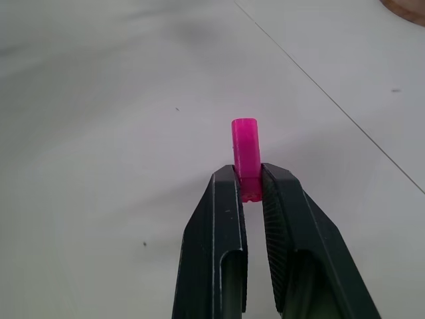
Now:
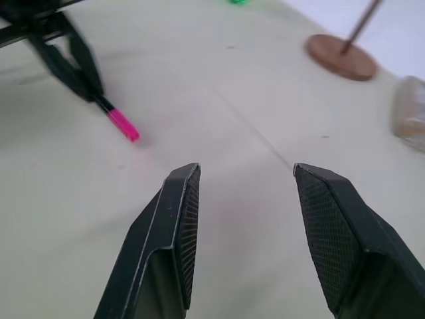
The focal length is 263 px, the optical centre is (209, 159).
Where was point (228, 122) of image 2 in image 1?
[285, 75]
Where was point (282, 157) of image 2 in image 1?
[344, 114]
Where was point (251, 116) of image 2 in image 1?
[311, 70]
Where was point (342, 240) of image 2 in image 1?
on the gripper
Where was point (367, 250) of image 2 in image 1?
on the gripper
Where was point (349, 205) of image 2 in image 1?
on the gripper
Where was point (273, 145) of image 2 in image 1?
[335, 102]
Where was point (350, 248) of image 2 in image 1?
on the gripper
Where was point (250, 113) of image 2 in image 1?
[310, 67]
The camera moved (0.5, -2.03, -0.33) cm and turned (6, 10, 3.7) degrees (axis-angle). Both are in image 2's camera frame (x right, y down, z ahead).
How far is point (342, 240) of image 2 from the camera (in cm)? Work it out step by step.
Same point in image 1: it moves with the camera, so can't triangulate
Depth by eye ≈ 6.4 cm
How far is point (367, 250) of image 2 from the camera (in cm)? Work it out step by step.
Same point in image 1: it moves with the camera, so can't triangulate
Depth by eye ≈ 5.7 cm
